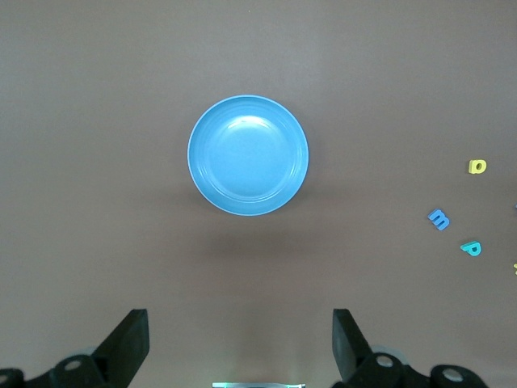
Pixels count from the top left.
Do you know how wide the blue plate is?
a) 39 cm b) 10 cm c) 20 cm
c)
